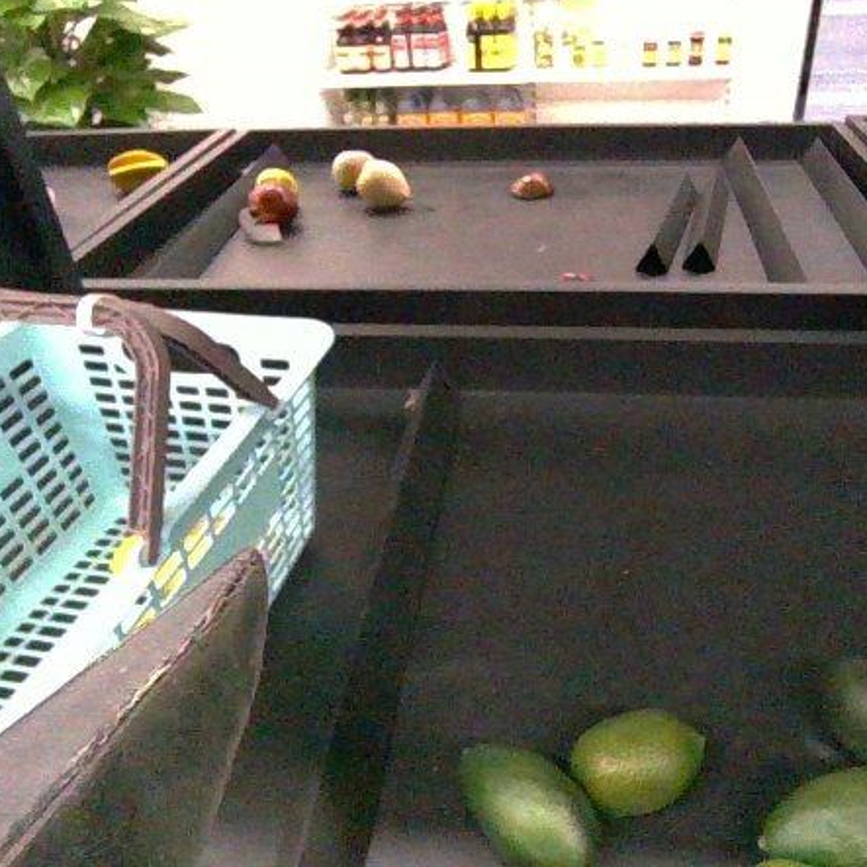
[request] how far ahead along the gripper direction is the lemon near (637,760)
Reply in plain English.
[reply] In the gripper's forward direction, the gap from the tips to the lemon near (637,760) measures 21.7 cm.
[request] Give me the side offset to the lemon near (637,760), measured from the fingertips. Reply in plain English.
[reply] The lateral shift required before the jaws line up with the lemon near (637,760) is 5.9 cm right.
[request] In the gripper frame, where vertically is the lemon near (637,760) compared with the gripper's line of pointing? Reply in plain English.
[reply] Looking through the wrist camera, the vertical separation between the gripper's forward line and the lemon near (637,760) is 34.2 cm down.
